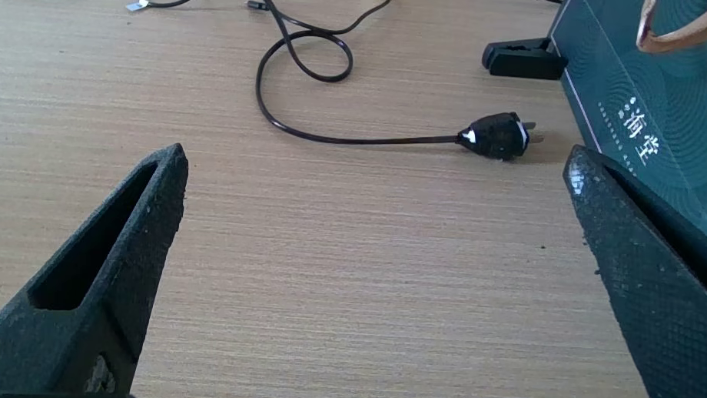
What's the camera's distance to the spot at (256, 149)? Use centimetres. 32.4
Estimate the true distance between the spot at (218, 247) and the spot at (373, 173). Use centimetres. 10.9
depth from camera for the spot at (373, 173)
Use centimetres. 32.2
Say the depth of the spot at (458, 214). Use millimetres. 308
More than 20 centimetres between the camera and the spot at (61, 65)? Yes.
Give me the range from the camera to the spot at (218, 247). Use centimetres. 27.5
